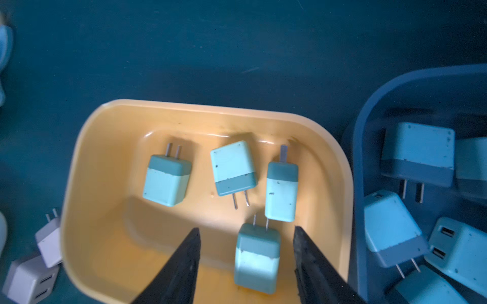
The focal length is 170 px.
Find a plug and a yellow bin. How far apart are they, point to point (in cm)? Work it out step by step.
Plug: pixel (168, 170), depth ≈ 18.3 cm
Yellow bin: pixel (122, 233), depth ≈ 20.2 cm
Gap across the image ≈ 9.6 cm
Depth gap = 20.2 - 18.3 = 1.9 cm
Total distance = sqrt(gap across the image^2 + depth gap^2) = sqrt(9.6^2 + 1.9^2) = 9.8 cm
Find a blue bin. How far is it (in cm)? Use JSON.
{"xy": [440, 96], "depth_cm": 14.2}
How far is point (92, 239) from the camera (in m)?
0.176
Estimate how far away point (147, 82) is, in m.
0.236
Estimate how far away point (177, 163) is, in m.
0.184
